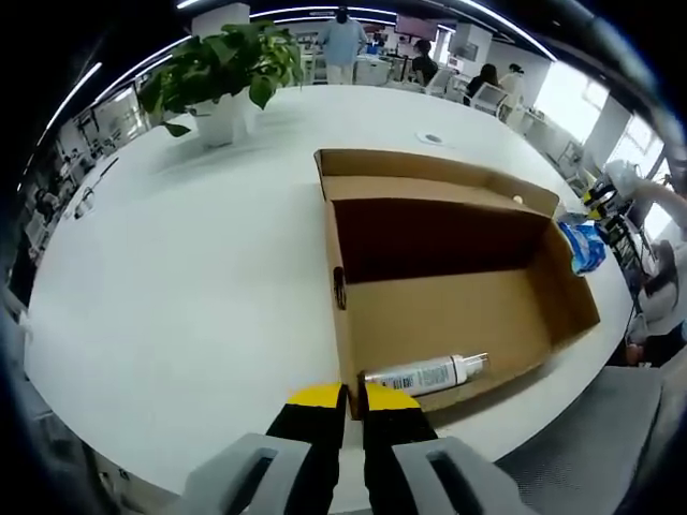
Report the depth value at the white spray bottle at (430,374). In centimetres, please. Number only.
Answer:
16.5
checking depth order, the surface at (265,325) or the surface at (321,106) nearer the camera?
Answer:
surface at (265,325)
The surface at (420,167) and the brown cardboard shoe box at (462,311): which one is nearer to the camera?
Answer:
brown cardboard shoe box at (462,311)
Check which of the white table at (193,278) and the surface at (466,437) is farther from the camera.
Answer:
white table at (193,278)
Which is nearer to us in this shot, the surface at (457,180) or the surface at (276,271)?
Answer:
surface at (276,271)
What is the depth value of the surface at (222,128) in centimetres? Number only.
Answer:
34.1
